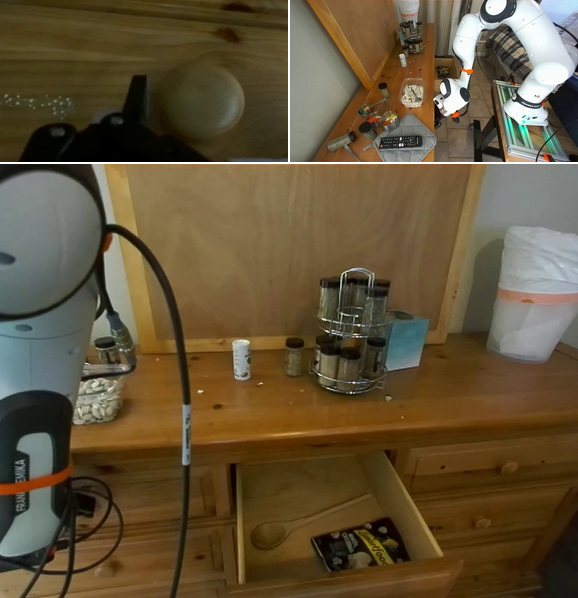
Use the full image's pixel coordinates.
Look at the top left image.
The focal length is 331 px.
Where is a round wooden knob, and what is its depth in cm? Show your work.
Location: (206, 100)
Edges: (159, 118), (238, 81)
Apparent size = √((238 − 159)² + (118 − 81)²) = 87 px
Actual size ≈ 4.6 cm
Depth = focal length × actual size / apparent size = 331 × 4.6 / 87 = 17.5 cm
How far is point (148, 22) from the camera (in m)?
0.228
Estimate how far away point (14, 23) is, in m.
0.222
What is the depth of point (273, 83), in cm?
19.6
